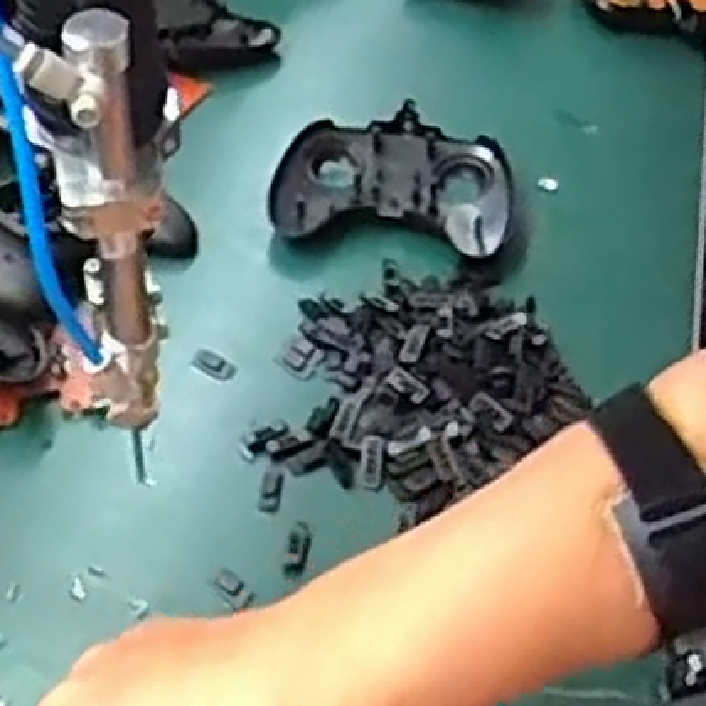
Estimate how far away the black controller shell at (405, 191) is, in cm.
65.2
